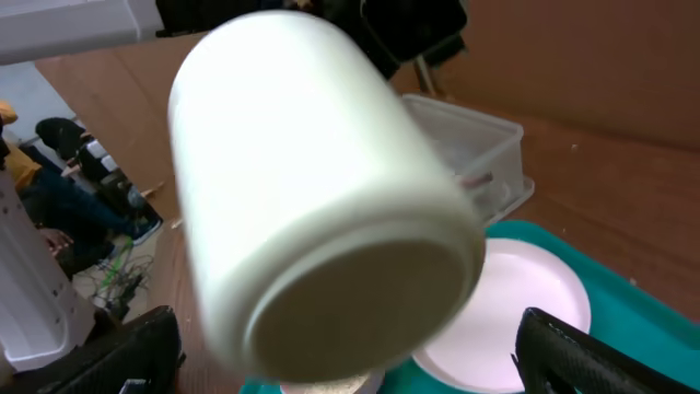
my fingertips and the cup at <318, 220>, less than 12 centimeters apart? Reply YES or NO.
YES.

